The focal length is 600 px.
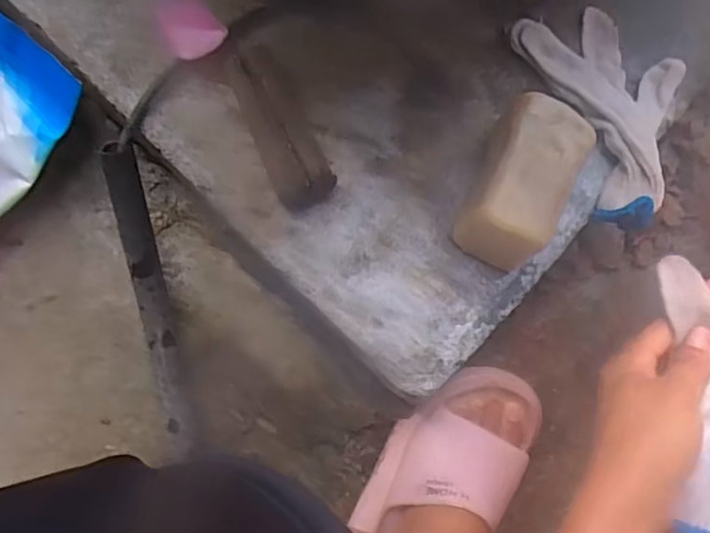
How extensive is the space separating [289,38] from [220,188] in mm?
131

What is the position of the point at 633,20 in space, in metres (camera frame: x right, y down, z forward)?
(0.232, -0.205, 0.494)

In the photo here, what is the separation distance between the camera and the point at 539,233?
1.244 ft

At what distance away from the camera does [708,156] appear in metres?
0.59

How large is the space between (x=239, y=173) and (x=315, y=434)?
0.790ft

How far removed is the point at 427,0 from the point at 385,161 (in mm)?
143

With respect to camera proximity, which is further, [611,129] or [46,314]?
[46,314]

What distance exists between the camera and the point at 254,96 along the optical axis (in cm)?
44.9

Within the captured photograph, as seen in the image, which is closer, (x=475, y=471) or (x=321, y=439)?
(x=475, y=471)

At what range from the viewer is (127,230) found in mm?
489

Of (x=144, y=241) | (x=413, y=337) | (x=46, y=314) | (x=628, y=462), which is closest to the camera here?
(x=628, y=462)

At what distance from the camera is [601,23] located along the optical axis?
488 mm

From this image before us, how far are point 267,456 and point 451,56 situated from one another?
0.38 m

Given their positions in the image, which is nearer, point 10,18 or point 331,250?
point 331,250

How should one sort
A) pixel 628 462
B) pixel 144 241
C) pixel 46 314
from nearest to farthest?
pixel 628 462 < pixel 144 241 < pixel 46 314

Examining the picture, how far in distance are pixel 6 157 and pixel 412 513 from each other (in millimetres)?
462

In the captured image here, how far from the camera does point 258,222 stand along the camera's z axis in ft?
1.51

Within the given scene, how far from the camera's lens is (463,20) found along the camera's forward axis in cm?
48.8

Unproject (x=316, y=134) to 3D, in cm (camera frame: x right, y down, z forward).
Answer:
(-3.0, -10.2, 46.0)

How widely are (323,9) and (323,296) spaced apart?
23.4 cm

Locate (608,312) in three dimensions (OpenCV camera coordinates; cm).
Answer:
(22.9, 4.2, 53.8)

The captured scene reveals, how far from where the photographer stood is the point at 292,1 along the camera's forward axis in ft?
1.59

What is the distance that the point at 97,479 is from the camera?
0.527 feet
